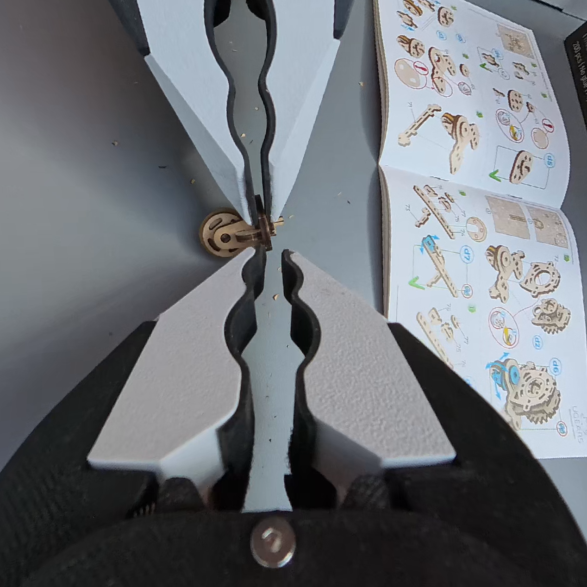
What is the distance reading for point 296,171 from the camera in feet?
0.455

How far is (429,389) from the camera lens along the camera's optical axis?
0.079 metres

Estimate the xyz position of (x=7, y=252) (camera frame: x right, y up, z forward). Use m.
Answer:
(-0.107, 0.016, 0.135)

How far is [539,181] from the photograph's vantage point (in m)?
0.246

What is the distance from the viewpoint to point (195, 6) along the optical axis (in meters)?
0.107

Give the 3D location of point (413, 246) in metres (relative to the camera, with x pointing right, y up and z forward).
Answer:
(0.062, 0.026, 0.197)

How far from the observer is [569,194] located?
26.7cm

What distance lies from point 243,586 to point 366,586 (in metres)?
0.015

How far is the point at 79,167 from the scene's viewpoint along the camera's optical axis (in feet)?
0.492

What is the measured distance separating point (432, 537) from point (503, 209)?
224 mm

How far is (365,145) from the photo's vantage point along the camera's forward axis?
0.209 m

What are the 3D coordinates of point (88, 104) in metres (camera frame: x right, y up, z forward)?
(-0.090, 0.083, 0.156)

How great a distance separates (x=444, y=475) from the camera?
0.064m

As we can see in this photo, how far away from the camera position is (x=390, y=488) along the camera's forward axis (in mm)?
63
